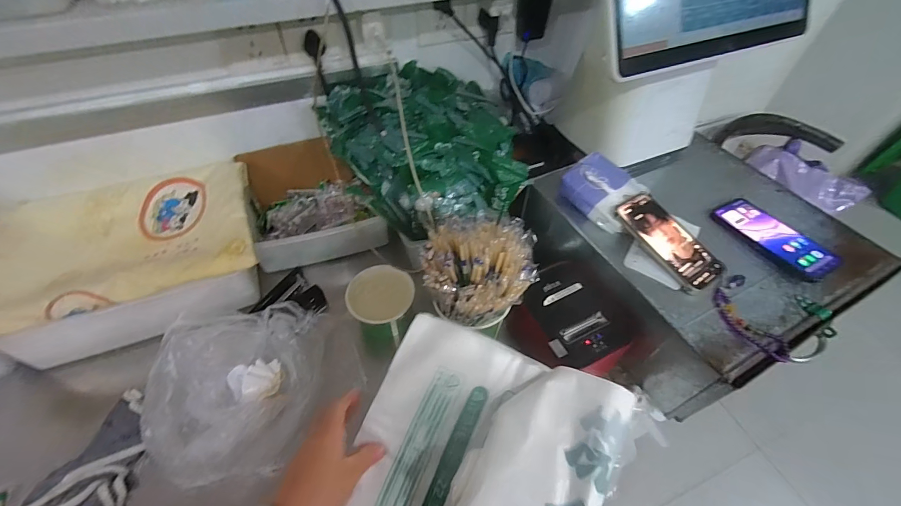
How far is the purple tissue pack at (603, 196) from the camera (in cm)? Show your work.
Edge pixels: (560, 182), (624, 228)
Actual span across the line of sight ≈ 12.4 cm
Span in pixels = √((624 - 560)² + (228 - 182)²) = 79 px
Focal length ≈ 380 px
Distance = focal length · actual span / span in pixels = 380 · 12.4 / 79 = 59.6 cm
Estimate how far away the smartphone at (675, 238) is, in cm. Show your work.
Edge pixels: (625, 200), (711, 284)
Actual span across the line of sight ≈ 17.2 cm
Span in pixels = √((711 - 625)² + (284 - 200)²) = 120 px
Distance = focal length · actual span / span in pixels = 380 · 17.2 / 120 = 54.5 cm
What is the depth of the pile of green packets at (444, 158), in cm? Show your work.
Edge pixels: (332, 153), (496, 104)
Actual span across the line of sight ≈ 28.5 cm
Span in pixels = √((496 - 332)² + (153 - 104)²) = 171 px
Distance = focal length · actual span / span in pixels = 380 · 28.5 / 171 = 63.3 cm
